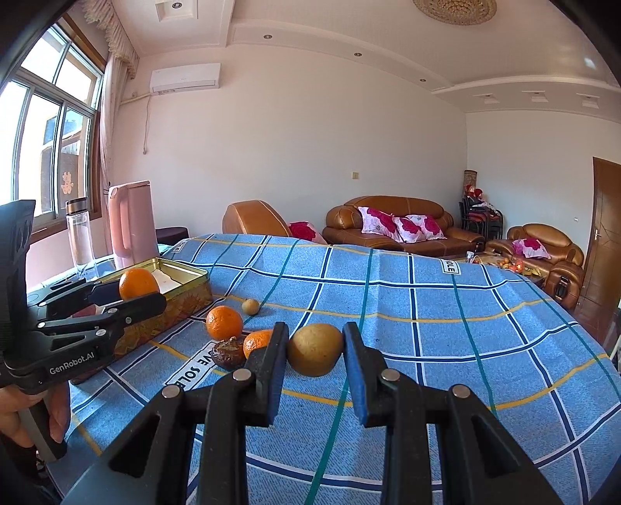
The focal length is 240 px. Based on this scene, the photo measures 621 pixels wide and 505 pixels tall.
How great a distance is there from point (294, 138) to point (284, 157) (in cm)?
27.1

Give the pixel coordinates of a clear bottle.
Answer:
[79, 232]

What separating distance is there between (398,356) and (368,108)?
3.322 m

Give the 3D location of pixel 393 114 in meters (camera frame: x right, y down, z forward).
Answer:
(1.148, -2.187, 2.774)

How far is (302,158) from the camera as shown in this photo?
2.576 meters

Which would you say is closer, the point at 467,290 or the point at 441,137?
the point at 467,290

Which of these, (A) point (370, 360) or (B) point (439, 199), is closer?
(A) point (370, 360)

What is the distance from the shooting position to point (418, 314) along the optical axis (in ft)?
1.049

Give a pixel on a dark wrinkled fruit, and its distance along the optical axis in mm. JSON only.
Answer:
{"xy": [229, 352], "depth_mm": 227}

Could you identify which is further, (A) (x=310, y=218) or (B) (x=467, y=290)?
(A) (x=310, y=218)

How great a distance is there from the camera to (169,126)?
1.888 meters

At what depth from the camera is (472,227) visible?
10.337 feet

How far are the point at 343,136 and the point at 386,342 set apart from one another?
2958 mm

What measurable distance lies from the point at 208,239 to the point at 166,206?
2199 mm

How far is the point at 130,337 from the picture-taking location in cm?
22.8

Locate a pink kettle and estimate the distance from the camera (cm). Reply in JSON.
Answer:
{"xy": [130, 222], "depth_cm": 44.1}

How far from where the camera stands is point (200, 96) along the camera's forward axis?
6.210 ft

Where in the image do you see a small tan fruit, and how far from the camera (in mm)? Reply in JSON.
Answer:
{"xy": [250, 305], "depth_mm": 335}

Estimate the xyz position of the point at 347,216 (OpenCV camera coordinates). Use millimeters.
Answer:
(378, -567, 2609)

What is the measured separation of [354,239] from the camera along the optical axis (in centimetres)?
230.8

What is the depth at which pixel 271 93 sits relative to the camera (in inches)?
85.48

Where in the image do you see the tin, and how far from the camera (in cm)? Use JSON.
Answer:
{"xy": [183, 272], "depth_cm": 40.4}

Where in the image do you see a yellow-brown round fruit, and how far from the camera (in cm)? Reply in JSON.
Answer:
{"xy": [314, 352], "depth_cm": 10.1}
